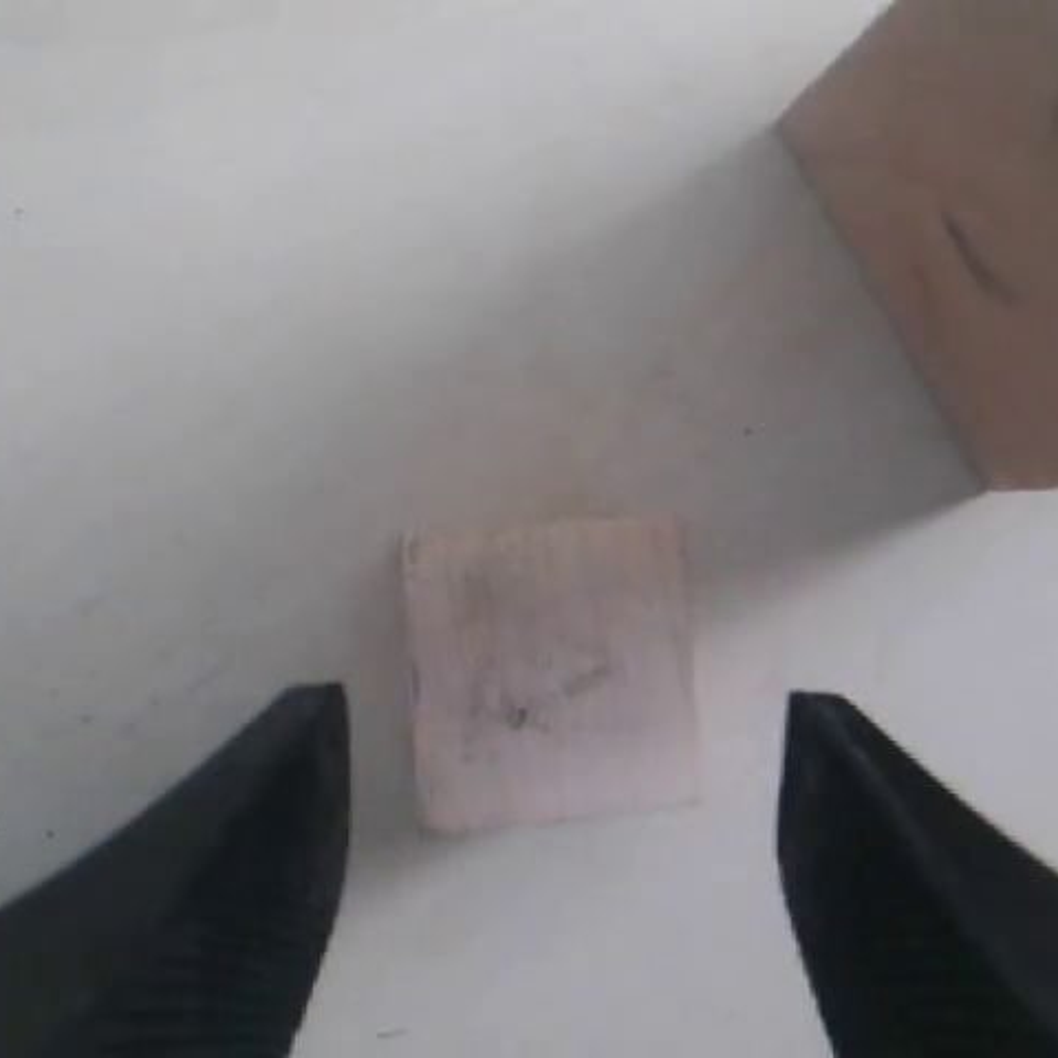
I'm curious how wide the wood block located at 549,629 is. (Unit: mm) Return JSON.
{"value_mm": 37}
